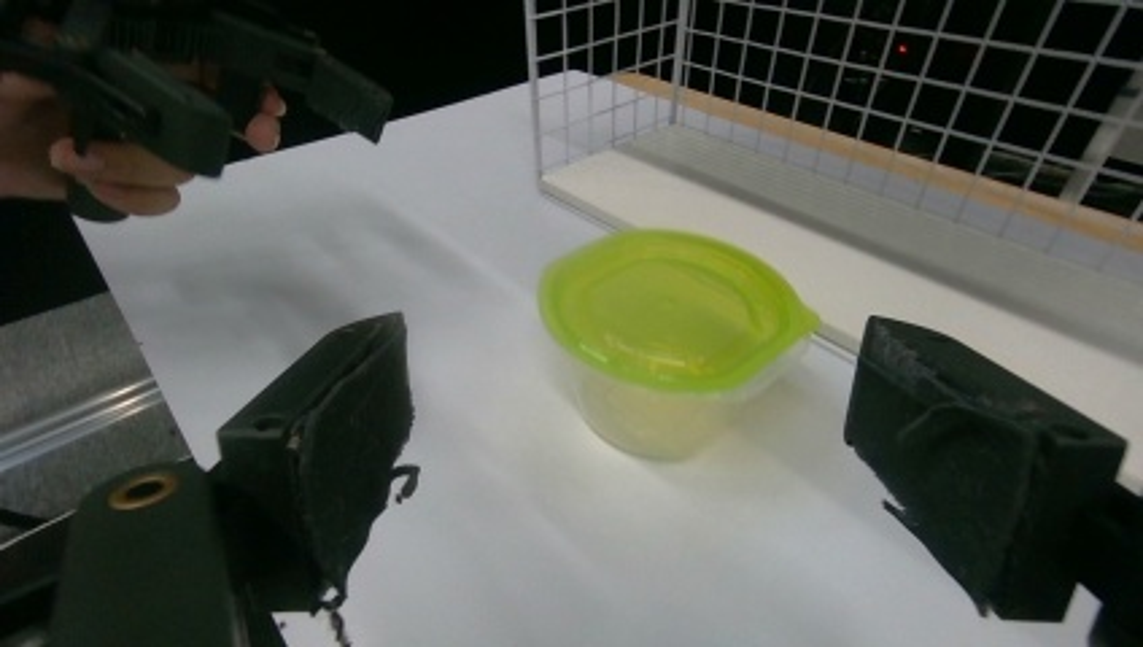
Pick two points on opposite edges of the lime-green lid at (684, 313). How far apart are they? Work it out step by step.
Actual size ≈ 10.6 cm
Edges: (542, 278), (796, 341)
Size in the image = √((796 - 542)² + (341 - 278)²) = 262 px
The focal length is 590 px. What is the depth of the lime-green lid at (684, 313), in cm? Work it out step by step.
Depth = focal length × actual size / size in the image = 590 × 10.6 / 262 = 23.9 cm
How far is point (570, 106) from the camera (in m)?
0.59
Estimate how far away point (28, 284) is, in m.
1.22
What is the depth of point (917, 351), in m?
0.08
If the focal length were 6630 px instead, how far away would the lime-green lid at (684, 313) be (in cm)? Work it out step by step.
Depth = focal length × actual size / size in the image = 6630 × 10.6 / 262 = 268.2 cm
